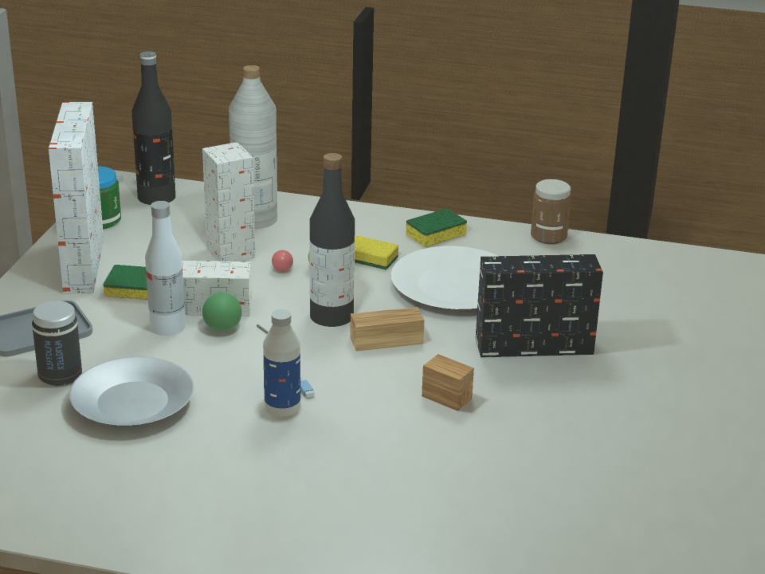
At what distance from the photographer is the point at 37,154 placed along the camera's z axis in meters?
5.152

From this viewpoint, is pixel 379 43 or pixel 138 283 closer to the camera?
pixel 138 283

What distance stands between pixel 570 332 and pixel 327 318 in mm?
412

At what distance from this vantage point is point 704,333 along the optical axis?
8.058 ft

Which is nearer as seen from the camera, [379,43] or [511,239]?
[511,239]

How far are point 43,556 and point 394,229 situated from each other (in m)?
1.086

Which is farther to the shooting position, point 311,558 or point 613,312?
point 613,312

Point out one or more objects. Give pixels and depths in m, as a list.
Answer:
- bottle [281, 367]: 2.167 m
- jar [551, 211]: 2.688 m

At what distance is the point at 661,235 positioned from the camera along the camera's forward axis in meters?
4.710

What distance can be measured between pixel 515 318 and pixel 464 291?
9.12 inches

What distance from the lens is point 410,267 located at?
2.612m

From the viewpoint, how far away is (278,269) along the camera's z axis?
8.518 ft

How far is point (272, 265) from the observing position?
2.600 metres

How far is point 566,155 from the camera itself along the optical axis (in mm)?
5245

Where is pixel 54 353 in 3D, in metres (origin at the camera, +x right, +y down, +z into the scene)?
(-0.513, 0.104, 2.235)

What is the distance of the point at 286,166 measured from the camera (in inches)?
201.26

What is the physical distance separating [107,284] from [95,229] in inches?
4.73

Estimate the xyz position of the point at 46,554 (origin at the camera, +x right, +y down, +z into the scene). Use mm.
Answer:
(-451, 359, 1920)
